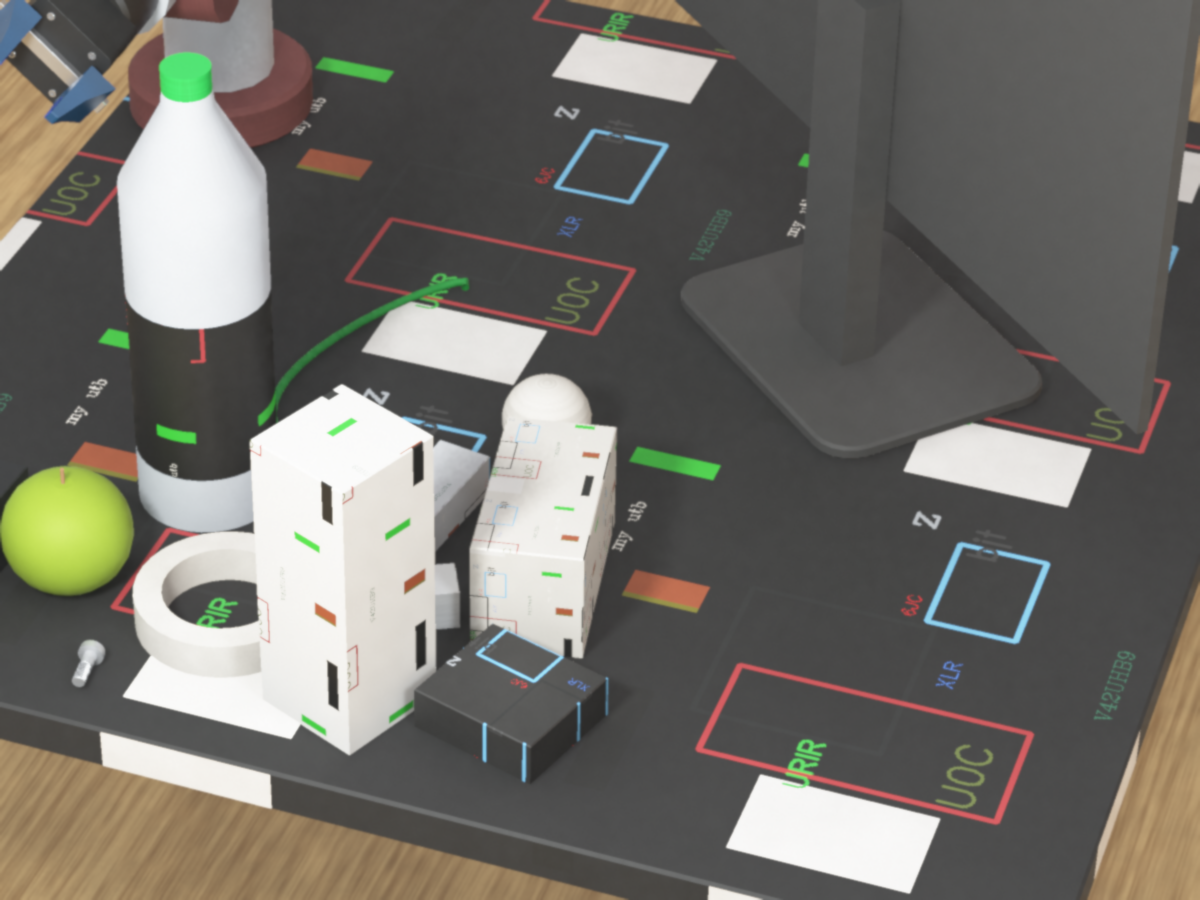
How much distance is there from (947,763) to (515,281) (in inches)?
21.68

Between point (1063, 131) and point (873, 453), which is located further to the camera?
point (873, 453)

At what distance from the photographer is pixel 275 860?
314.4 cm

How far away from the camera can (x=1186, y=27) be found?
6.755ft

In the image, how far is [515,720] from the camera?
2167 millimetres

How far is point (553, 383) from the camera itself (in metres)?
2.383

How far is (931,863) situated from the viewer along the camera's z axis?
2.120 m

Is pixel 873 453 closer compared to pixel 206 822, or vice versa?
pixel 873 453

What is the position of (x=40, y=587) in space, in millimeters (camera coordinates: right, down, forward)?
(-337, 83, 2272)

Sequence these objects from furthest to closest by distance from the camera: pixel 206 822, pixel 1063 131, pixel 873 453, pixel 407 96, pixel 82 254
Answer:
pixel 206 822 > pixel 407 96 > pixel 82 254 > pixel 873 453 > pixel 1063 131

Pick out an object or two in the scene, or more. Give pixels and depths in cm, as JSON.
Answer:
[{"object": "bolt", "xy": [88, 659], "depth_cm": 223.1}]

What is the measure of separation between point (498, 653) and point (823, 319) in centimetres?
40.0

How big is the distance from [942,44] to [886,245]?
31.5cm

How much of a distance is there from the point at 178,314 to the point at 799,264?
510 millimetres

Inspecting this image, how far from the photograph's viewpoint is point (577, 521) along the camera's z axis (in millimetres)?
2239

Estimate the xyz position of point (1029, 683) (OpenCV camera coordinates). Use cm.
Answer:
(25.6, 13.9, 224.6)

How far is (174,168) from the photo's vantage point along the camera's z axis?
220.3cm

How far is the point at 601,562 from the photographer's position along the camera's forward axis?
230.9cm
